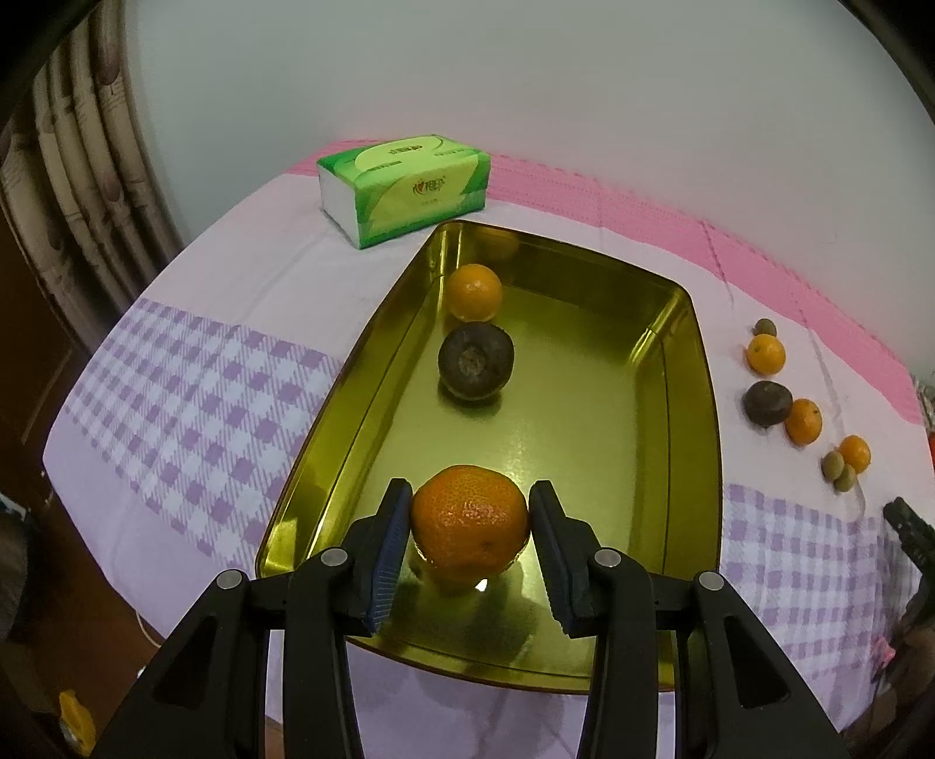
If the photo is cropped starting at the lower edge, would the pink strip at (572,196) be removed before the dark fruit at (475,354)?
no
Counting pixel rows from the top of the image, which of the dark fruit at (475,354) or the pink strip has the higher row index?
the dark fruit
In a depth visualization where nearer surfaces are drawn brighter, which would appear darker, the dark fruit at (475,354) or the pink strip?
the pink strip
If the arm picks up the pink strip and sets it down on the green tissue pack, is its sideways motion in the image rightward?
no
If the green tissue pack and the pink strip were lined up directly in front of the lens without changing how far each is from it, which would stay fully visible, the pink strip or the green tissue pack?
the green tissue pack
